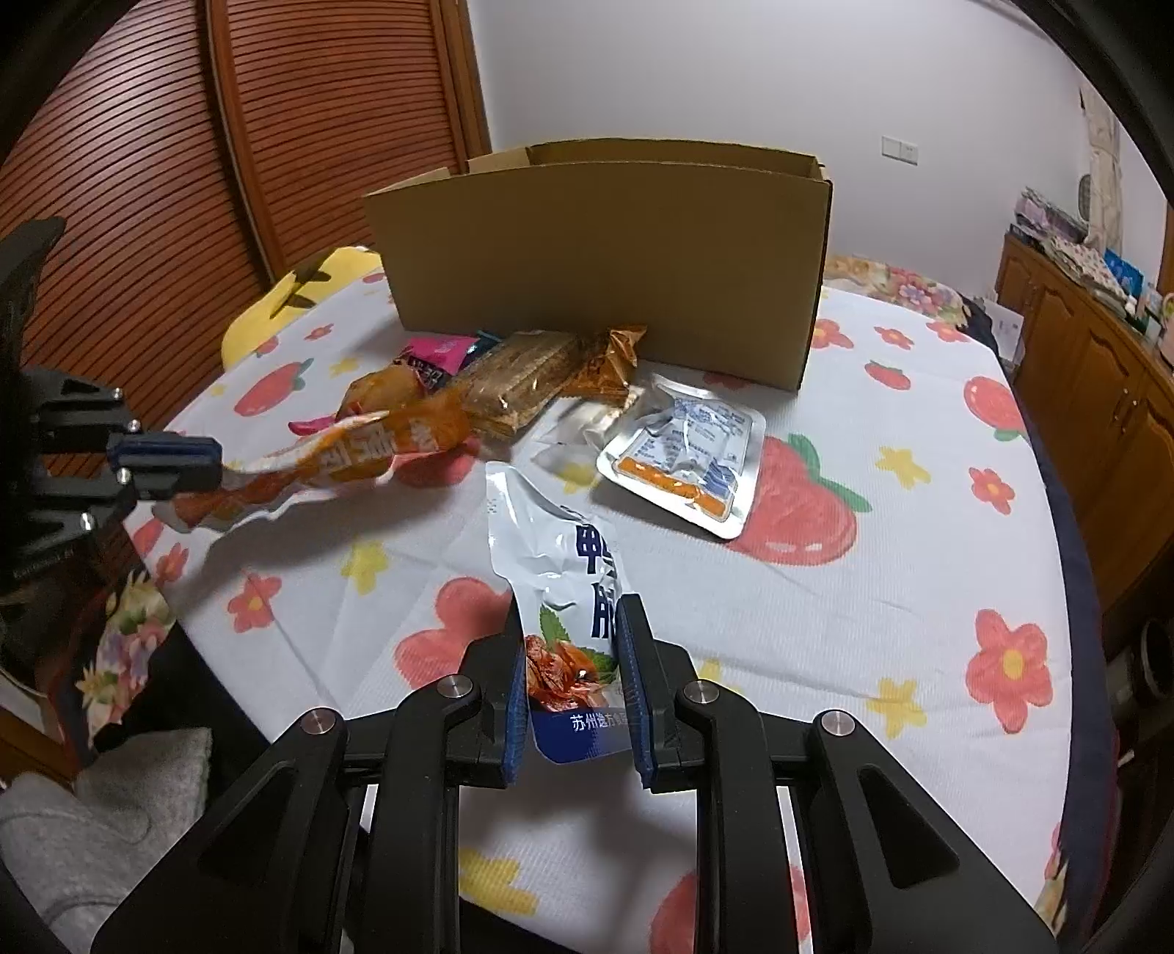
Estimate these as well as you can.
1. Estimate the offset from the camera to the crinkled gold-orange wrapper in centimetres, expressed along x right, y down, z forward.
(1.8, -6.4, 22.5)
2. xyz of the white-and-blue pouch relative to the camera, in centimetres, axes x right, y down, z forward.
(-0.2, 2.1, 11.8)
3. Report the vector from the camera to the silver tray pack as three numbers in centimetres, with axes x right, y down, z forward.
(4.8, -1.3, 19.1)
